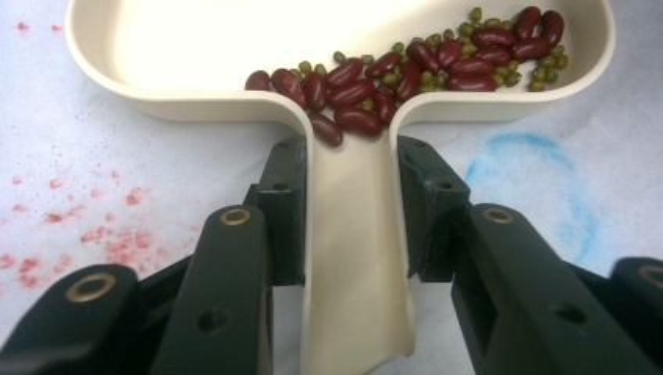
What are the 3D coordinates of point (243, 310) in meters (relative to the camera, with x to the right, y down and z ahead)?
(-0.010, 0.014, 0.040)

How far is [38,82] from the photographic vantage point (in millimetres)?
120

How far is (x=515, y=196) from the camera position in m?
0.11

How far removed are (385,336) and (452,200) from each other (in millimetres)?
46

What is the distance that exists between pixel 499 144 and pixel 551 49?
0.117 feet

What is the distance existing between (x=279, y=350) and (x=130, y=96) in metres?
0.08

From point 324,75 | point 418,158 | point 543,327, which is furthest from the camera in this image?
point 324,75

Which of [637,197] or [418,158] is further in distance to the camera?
[637,197]

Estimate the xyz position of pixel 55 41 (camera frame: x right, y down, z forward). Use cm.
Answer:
(-10.2, -5.4, 12.4)

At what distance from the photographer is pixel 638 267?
5.0 centimetres

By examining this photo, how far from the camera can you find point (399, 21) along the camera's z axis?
0.402 feet

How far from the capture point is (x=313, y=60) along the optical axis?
0.382 feet

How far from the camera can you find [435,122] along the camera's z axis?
114 mm

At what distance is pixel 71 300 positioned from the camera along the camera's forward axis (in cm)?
3.9

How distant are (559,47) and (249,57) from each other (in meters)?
0.10

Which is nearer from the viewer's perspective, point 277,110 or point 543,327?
point 543,327

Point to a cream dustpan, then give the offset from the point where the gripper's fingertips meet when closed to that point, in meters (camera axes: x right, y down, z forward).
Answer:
(235, 47), offset (-0.038, -0.044, 0.009)

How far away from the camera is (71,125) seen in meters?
0.12
